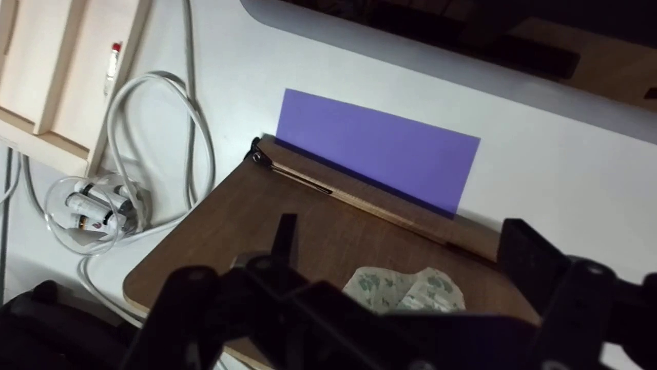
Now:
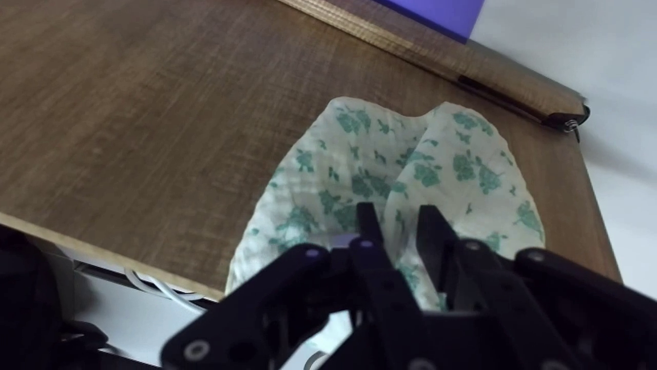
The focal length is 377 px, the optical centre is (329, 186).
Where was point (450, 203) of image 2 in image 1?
hidden
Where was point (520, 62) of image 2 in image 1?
[493, 229]
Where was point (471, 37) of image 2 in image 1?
[457, 213]
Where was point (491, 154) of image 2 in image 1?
[447, 305]
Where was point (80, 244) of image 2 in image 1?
[233, 352]
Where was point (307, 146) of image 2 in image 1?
hidden
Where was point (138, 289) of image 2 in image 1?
out of view
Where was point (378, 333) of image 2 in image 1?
on the gripper
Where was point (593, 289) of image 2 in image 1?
on the gripper
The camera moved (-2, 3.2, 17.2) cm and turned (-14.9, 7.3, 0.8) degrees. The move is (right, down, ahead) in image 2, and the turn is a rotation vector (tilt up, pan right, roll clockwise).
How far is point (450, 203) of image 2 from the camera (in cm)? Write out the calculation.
Same point in image 1: hidden, so can't triangulate
Depth ≈ 17.7 cm
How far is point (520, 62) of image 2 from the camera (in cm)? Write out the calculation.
Same point in image 1: (493, 229)
Lens distortion: small
Corrected for the turn = (493, 229) rotated by (14.9, -7.3, -0.8) degrees = (439, 129)
Parallax in x = 439 - 520 = -81 px
Pixels from centre = 439 - 329 = 110 px
Depth = (focal length × move right - pixels from centre × move ahead) / parallax = (377 × (-2) - 110 × 17.2) / (-81) = (-754 - 1892) / (-81) = -2646 / (-81) = 32.7 cm
